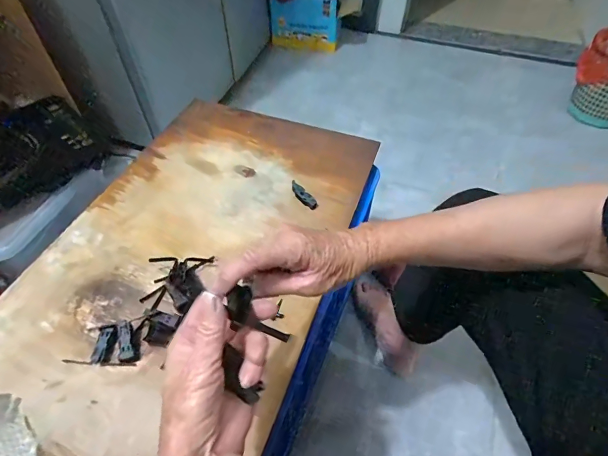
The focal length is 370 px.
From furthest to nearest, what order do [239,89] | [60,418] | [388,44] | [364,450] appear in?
[388,44] → [239,89] → [364,450] → [60,418]

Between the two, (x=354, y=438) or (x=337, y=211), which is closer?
(x=337, y=211)

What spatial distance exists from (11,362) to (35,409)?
71 millimetres

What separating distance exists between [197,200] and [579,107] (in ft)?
3.901

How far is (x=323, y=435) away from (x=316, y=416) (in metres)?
0.034

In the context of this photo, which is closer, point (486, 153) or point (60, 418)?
point (60, 418)

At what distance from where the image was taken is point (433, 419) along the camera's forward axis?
2.279ft

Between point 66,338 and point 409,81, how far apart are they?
138.8 cm

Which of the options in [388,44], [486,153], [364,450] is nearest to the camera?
[364,450]

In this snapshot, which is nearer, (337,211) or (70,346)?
(70,346)

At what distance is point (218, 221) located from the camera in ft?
1.898

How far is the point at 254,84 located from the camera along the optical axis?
4.420ft

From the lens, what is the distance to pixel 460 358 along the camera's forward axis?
72.8 centimetres

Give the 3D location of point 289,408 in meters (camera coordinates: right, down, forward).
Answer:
(-0.027, 0.342, 0.703)

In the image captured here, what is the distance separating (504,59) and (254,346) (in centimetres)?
155.3

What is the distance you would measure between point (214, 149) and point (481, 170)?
2.976 feet

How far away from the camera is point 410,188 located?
1.073 m

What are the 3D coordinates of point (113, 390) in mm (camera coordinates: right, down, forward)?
(-217, 185, 424)

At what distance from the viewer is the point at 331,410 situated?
0.707m

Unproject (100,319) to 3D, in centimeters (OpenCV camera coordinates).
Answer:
(-25.9, 11.6, 47.2)

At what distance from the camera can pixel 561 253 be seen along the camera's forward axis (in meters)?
0.328

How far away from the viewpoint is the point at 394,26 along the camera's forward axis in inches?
66.44

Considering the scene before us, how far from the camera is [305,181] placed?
634mm
